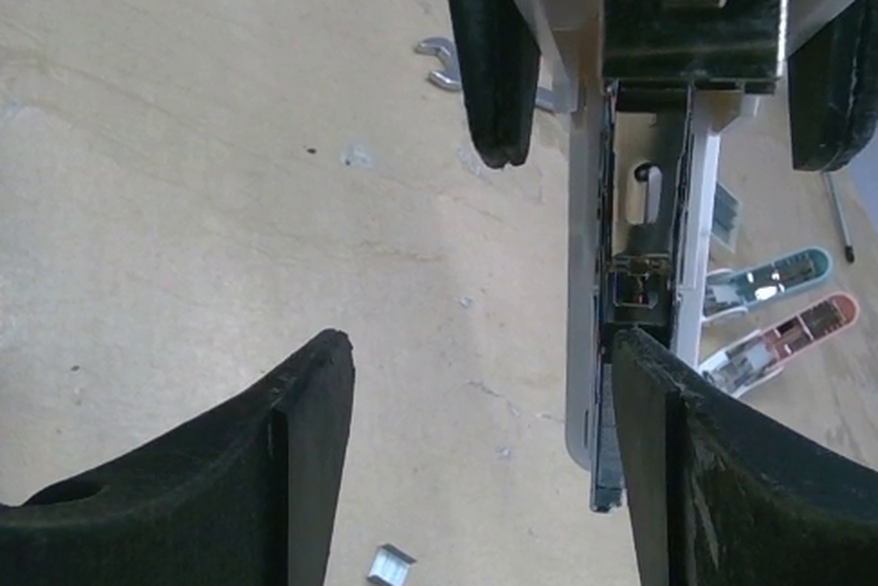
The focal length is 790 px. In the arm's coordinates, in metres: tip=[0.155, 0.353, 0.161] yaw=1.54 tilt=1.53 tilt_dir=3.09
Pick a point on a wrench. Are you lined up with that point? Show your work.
Wrench: pixel (426, 47)
Where the gripper would land if lowered vertically: (217, 540)
Gap right in the picture ~ 0.055 m
Gap up in the picture ~ 0.274 m
Picture right, in the arm's axes = (cos(yaw), sin(yaw)) = (cos(1.54), sin(1.54)) = (0.031, 1.000)
Picture up, in the arm's axes = (-sin(yaw), cos(yaw)) = (-1.000, 0.031)
Move = gap right * picture right + gap up * picture up = 0.055 * (0.031, 1.000) + 0.274 * (-1.000, 0.031) = (-0.272, 0.063) m
Goal = tip + move = (0.155, 0.353) + (-0.272, 0.063) = (-0.117, 0.416) m
Length of the move = sqrt((-0.272)**2 + 0.063**2) = 0.279 m
Lined up (within 0.02 m)? 0.279 >= 0.02, so no
